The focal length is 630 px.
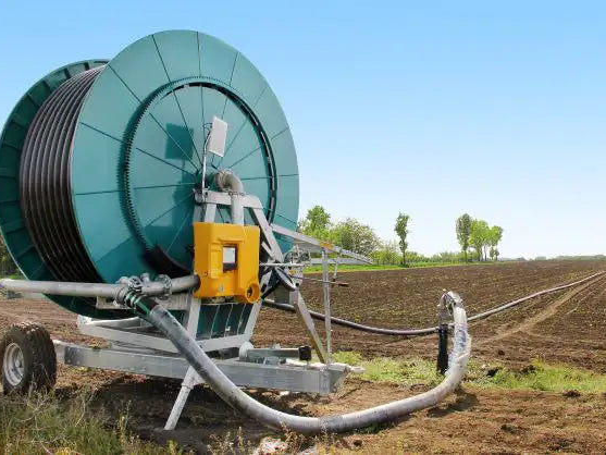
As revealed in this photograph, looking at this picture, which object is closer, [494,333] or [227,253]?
[227,253]

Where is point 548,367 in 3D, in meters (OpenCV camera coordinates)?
(3.71, 2.11, 9.53)

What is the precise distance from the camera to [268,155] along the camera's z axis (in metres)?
8.38

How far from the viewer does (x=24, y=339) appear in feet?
24.4

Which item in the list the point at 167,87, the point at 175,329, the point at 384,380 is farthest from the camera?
the point at 384,380

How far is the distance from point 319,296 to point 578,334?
12878 millimetres

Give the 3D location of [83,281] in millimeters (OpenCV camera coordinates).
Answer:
(-2381, 584, 6917)

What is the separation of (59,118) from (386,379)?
520cm

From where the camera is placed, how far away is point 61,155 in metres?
6.56

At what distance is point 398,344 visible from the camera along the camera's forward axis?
484 inches

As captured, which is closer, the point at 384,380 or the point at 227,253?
the point at 227,253

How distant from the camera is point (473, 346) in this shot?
484 inches

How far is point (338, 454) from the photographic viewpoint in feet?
16.9

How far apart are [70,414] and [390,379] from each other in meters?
4.22

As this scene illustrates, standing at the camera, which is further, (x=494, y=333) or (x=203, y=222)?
(x=494, y=333)

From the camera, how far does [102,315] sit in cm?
780

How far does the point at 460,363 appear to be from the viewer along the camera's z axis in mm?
7476

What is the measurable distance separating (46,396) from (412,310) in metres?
15.1

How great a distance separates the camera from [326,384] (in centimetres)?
624

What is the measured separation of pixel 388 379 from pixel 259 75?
439cm

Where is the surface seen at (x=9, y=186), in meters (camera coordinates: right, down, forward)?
(-3.43, -0.48, 7.46)

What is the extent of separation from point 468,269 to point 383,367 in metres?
60.8

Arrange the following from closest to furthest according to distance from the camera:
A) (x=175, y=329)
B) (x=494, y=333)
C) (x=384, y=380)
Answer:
(x=175, y=329), (x=384, y=380), (x=494, y=333)
